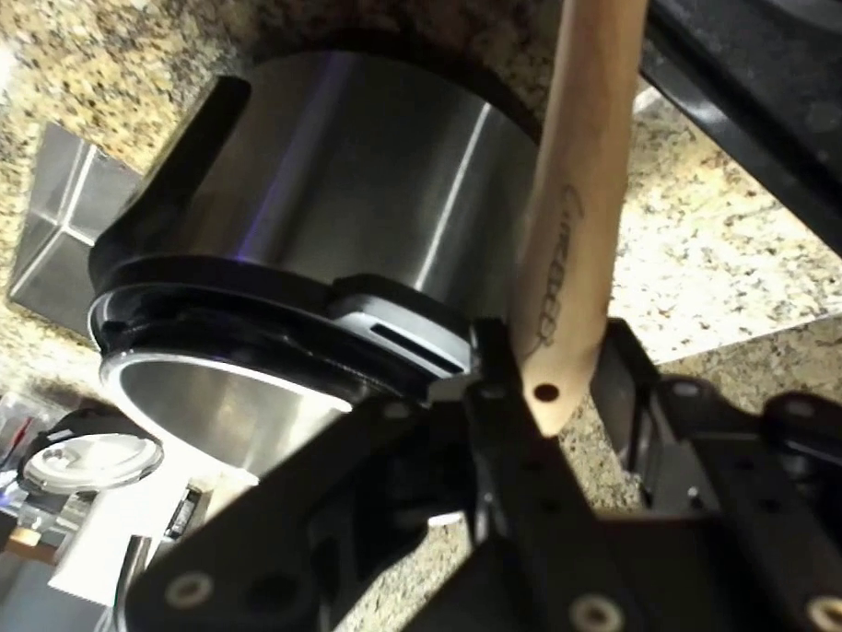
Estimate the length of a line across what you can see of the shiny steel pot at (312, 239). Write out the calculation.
Real span ~ 25.9 cm
Opposite edges: (183, 439), (447, 80)
Span in pixels = sqrt((447 - 183)**2 + (439 - 80)**2) = 446 px
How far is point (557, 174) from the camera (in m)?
0.149
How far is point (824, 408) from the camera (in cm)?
12.0
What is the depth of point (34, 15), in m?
0.444
